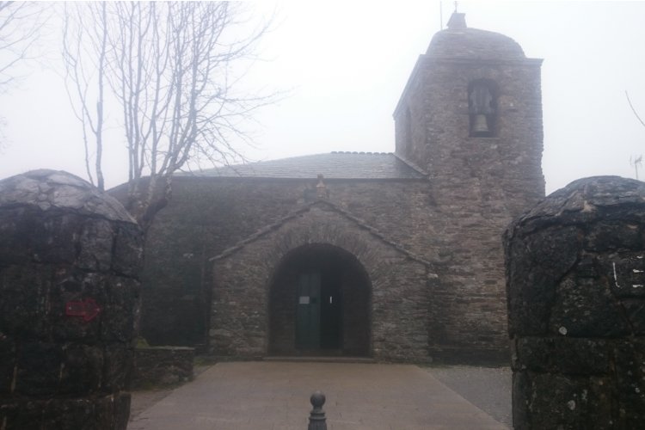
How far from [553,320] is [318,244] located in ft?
41.3

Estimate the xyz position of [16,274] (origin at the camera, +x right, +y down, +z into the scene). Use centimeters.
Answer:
(-153, 30, 291)

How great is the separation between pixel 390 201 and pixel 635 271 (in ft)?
49.8

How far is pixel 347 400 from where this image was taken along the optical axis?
9.13m

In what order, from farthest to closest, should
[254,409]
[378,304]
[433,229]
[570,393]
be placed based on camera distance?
[433,229] → [378,304] → [254,409] → [570,393]

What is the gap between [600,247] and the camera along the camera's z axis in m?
2.81

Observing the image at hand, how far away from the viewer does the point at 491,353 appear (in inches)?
661

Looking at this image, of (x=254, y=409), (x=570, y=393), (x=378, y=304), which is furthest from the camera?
(x=378, y=304)

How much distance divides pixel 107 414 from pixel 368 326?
13422mm

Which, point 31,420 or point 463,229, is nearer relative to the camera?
point 31,420

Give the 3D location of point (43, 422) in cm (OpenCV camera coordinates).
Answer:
(-135, 101, 282)

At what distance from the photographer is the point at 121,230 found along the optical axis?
325cm

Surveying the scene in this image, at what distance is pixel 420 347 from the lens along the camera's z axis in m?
14.4

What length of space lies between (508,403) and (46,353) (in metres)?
7.84

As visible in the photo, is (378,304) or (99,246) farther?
(378,304)

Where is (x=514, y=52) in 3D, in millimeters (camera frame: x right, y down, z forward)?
(6417, -5412, 19406)

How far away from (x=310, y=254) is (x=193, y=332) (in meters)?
4.08

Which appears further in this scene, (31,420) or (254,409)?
(254,409)

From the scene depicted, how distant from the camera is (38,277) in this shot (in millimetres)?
2928

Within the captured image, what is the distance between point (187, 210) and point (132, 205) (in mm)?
6008

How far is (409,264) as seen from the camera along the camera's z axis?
591 inches

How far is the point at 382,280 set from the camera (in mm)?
14891

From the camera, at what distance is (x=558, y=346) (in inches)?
111
